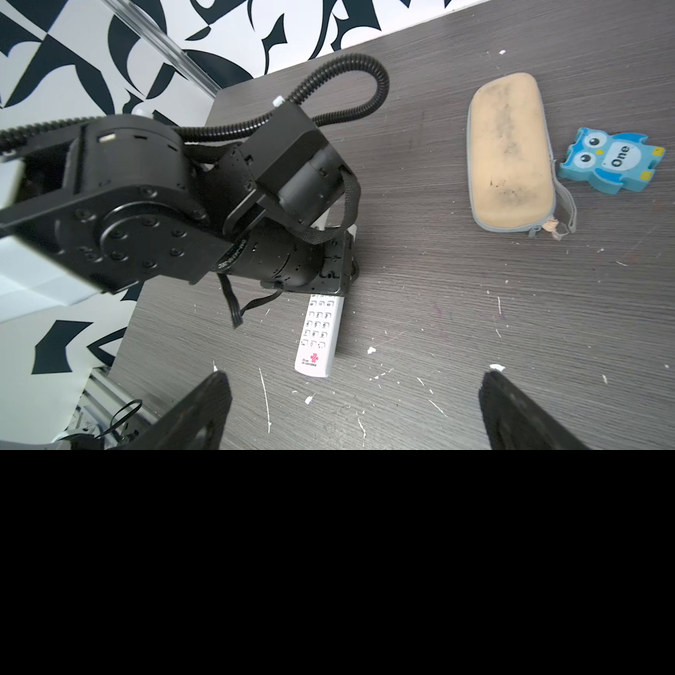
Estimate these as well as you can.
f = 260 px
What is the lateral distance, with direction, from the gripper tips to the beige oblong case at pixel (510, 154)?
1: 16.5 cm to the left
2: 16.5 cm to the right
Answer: 2
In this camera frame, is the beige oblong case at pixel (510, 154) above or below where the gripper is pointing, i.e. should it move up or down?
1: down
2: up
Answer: 2
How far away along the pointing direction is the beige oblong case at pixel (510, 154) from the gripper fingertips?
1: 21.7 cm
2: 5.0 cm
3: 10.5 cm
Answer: 1
